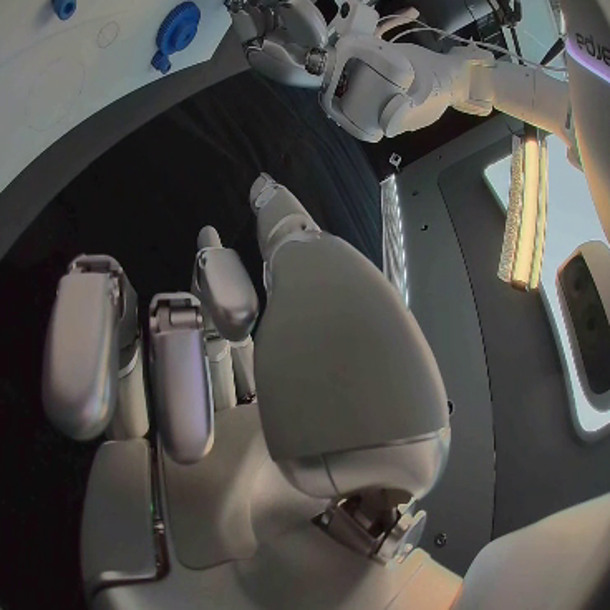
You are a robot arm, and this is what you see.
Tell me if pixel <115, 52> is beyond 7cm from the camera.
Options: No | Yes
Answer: Yes
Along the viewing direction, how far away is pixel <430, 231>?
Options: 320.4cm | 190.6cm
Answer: 190.6cm
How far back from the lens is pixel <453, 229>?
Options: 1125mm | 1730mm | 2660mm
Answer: 1730mm
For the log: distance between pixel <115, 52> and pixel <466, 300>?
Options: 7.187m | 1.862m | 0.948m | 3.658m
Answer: 1.862m
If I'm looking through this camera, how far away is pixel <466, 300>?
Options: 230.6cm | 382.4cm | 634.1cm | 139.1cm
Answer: 139.1cm
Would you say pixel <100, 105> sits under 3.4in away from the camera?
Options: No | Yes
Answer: No
